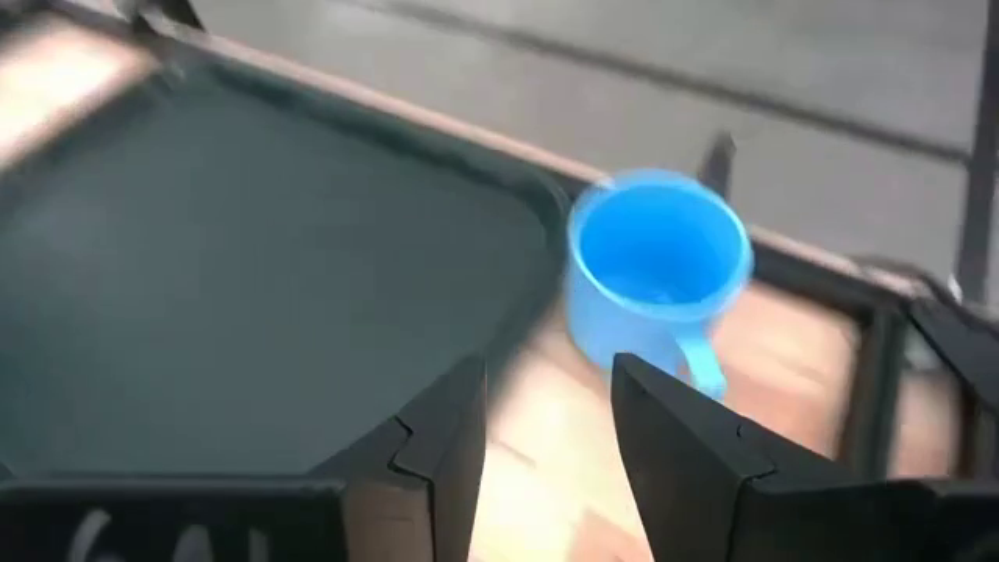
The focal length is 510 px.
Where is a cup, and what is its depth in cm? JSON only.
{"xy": [656, 266], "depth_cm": 31.7}
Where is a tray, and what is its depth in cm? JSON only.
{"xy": [234, 266], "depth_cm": 36.0}
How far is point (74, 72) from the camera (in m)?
0.502
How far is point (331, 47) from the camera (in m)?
1.909
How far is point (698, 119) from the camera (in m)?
1.617
